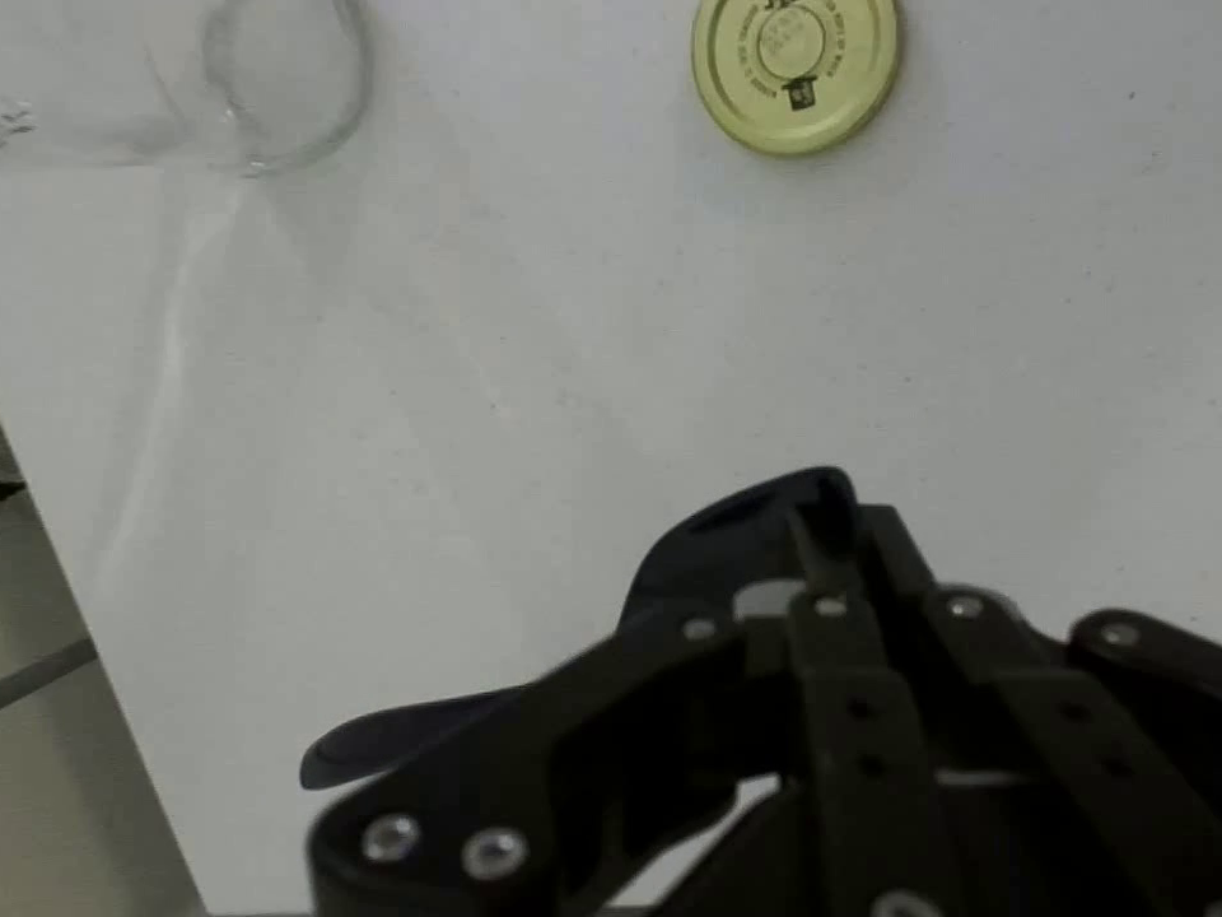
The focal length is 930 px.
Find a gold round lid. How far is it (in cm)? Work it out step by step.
Location: (793, 55)
Endpoints: (694, 77), (892, 77)
Size in pixels = 892 − 694 = 198 px
Actual size ≈ 6.5 cm
Distance from the camera = focal length × actual size ÷ size in pixels = 930 × 6.5 ÷ 198 = 30.5 cm
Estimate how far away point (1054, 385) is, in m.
0.319
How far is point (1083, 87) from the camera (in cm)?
29.1
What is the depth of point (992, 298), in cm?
31.7
